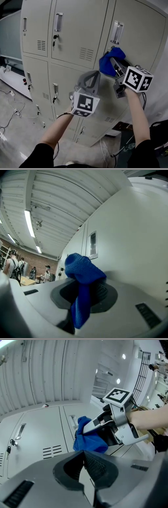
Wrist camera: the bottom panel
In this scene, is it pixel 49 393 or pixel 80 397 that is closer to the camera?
pixel 49 393

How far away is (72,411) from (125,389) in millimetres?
7284

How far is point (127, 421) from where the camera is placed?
10.2 centimetres

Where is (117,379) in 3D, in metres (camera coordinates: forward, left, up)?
(3.844, -3.382, 4.411)

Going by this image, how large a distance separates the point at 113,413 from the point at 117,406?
0.020 meters

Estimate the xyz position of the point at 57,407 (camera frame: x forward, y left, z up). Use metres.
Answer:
(0.365, 0.195, 0.127)

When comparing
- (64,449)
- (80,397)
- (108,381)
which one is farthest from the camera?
(108,381)

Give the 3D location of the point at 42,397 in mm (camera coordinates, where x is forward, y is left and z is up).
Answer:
(1046, 1028, 663)

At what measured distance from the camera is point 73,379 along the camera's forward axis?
1070 mm

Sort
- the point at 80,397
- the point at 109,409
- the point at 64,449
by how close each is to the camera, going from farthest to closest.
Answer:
the point at 80,397
the point at 64,449
the point at 109,409

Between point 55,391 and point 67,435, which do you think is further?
point 55,391

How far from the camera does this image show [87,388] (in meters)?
1.141

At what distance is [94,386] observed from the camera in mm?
3475

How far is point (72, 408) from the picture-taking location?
0.369 metres

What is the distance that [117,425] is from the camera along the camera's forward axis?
0.373ft

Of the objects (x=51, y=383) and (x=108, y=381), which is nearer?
(x=51, y=383)

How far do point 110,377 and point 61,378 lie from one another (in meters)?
4.934

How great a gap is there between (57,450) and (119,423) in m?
0.197

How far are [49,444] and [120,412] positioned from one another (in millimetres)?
237

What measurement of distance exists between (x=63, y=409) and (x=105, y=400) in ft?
0.955

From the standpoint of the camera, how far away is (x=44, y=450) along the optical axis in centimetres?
14.4

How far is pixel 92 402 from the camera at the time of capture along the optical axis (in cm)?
187.7

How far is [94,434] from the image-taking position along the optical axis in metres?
0.165
